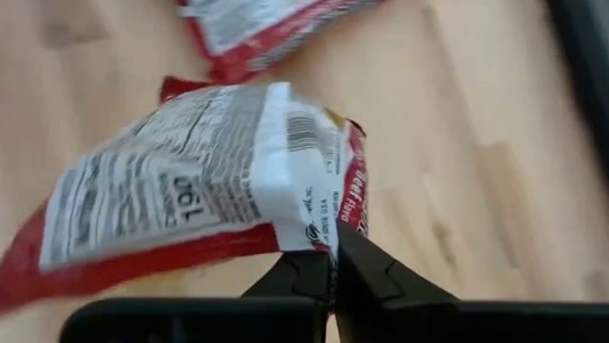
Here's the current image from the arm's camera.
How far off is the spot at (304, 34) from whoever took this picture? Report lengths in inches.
7.9 in
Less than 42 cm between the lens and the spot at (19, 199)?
Yes
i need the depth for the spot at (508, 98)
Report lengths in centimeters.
25.4 cm
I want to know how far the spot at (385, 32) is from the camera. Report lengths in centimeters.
24.1 cm
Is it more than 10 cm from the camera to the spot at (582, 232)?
Yes
